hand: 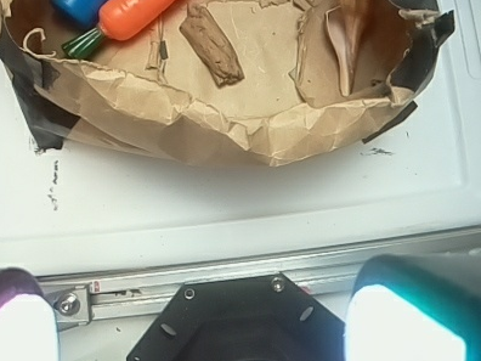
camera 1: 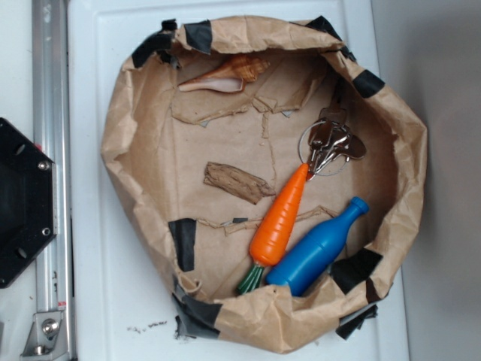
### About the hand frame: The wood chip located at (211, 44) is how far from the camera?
28.7 centimetres

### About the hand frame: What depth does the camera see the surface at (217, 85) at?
29.6 centimetres

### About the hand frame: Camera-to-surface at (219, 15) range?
29.6 centimetres

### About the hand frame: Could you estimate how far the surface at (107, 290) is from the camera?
28.3 centimetres

